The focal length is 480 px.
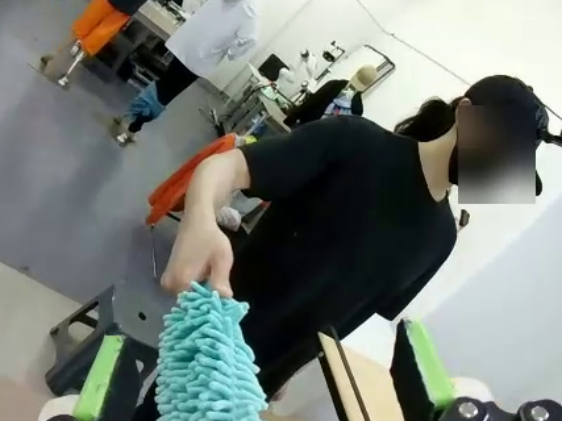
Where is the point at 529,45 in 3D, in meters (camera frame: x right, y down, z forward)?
(2.026, -1.289, 3.319)

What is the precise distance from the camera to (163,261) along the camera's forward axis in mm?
2758

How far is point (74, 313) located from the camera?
1.699 m

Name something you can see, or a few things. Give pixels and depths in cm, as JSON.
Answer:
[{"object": "person", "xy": [359, 229], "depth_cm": 85.4}]

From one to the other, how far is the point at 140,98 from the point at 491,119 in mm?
3069

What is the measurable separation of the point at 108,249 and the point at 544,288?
2359mm

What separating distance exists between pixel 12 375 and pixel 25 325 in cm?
24.8

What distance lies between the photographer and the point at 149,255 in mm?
2677

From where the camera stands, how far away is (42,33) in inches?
141.68

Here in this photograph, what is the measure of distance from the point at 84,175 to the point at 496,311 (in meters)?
2.468

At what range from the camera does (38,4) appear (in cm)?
394.2

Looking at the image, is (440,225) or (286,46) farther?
(286,46)

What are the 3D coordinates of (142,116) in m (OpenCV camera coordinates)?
(-1.024, -0.703, 3.408)

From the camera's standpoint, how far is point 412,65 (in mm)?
4600

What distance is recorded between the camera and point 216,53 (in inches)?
124.64

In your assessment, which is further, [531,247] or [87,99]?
[87,99]

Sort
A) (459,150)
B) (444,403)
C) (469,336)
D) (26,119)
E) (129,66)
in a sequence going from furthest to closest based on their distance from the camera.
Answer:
(129,66)
(26,119)
(469,336)
(459,150)
(444,403)

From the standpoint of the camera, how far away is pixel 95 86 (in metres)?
3.711
